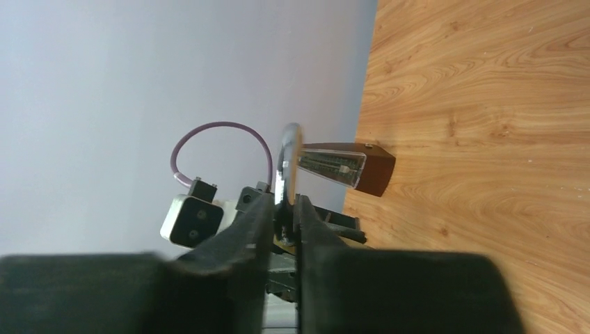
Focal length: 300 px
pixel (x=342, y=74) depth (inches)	32.6
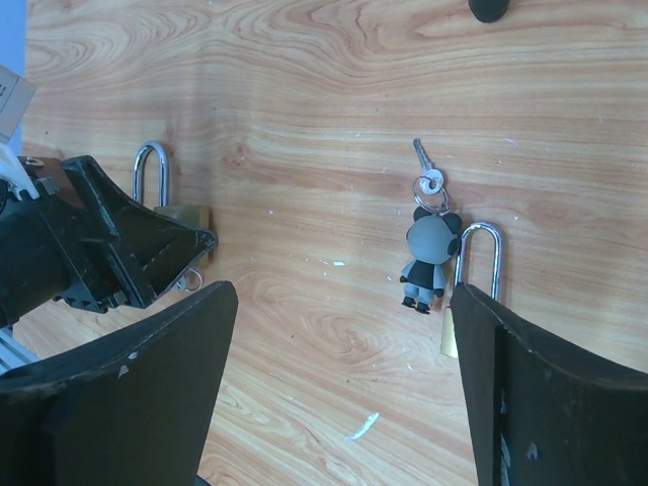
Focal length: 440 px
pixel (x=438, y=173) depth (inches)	9.4
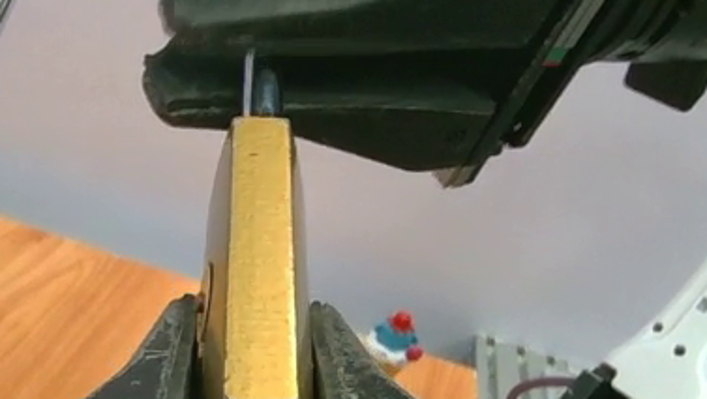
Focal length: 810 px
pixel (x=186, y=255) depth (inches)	32.2
